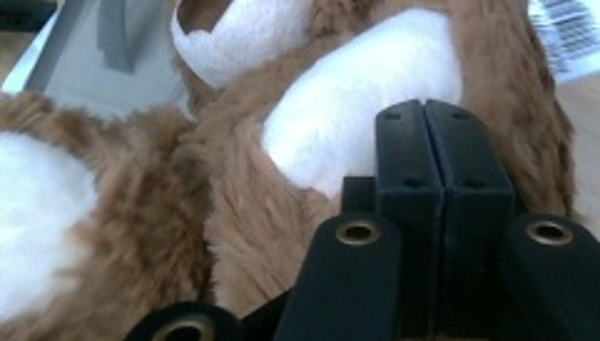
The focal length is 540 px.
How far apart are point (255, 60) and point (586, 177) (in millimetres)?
168

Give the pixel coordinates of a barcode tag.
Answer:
[571,13]

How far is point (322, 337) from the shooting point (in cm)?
5.9

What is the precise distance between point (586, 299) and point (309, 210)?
7.2 centimetres

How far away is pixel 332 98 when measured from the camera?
0.440 ft

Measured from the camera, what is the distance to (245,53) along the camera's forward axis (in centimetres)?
19.4

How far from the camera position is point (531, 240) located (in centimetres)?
7.2

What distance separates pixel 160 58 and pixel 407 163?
12.01 inches

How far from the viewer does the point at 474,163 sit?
0.286 feet

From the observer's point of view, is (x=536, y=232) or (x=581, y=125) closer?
(x=536, y=232)

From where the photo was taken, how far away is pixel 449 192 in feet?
0.27

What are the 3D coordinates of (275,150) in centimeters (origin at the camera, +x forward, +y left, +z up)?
(13.1, 0.5, 0.5)

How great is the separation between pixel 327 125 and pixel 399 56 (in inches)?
1.19

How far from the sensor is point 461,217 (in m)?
0.08

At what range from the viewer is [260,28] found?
7.54 inches

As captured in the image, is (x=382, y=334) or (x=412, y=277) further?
(x=412, y=277)

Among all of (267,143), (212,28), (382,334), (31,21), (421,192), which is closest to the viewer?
(382,334)

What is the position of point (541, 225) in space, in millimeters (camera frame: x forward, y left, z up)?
(75, -35, -8)

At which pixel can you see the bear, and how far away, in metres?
(339, 13), 0.191 metres
